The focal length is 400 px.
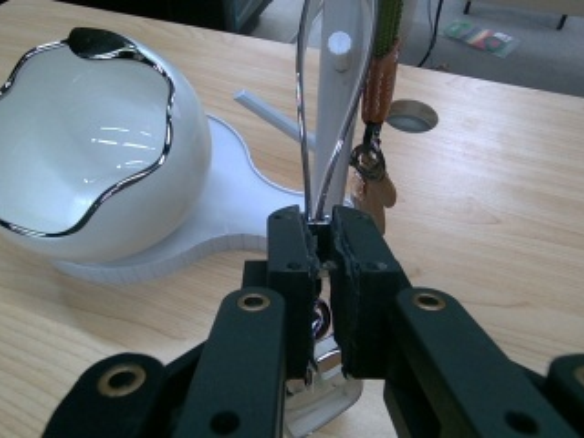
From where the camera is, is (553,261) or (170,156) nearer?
(170,156)

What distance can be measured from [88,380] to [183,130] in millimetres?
164

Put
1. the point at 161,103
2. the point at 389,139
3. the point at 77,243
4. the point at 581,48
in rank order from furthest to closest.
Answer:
1. the point at 581,48
2. the point at 389,139
3. the point at 161,103
4. the point at 77,243

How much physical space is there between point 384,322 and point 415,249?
0.199m

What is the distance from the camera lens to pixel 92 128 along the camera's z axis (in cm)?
26.6

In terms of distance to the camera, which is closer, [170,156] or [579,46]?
[170,156]

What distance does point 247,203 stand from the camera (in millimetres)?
278

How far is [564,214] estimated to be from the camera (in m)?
0.287

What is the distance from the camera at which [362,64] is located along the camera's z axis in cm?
12.0

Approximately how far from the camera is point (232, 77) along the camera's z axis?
0.403 m

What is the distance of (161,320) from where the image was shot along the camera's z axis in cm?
23.6

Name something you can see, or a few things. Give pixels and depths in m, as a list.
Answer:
- brown-green strap (380, 83): 0.169 m

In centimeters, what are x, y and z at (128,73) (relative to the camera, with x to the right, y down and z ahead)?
(-9.6, -8.5, 22.9)

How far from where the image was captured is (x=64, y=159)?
0.270 metres

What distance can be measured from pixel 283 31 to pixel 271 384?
1895 mm

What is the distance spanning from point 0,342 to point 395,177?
0.284 m

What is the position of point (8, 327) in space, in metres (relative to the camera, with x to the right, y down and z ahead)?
(-0.170, 0.065, 0.232)

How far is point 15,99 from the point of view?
0.237m
